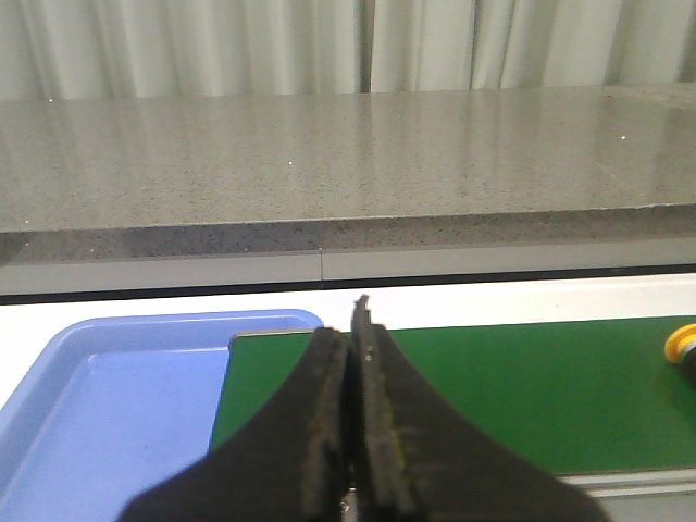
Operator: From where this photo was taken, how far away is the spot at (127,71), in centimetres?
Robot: 114.0cm
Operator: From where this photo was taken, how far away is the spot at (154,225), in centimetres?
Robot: 58.7cm
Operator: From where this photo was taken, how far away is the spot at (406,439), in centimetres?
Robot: 7.2cm
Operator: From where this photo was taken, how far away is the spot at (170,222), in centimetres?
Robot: 59.2cm
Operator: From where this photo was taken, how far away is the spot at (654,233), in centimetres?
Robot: 61.8cm
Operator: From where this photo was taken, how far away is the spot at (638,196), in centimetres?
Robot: 62.0cm
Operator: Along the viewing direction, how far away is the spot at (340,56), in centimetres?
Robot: 113.5cm
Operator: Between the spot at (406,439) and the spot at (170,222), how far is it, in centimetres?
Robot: 56.1cm
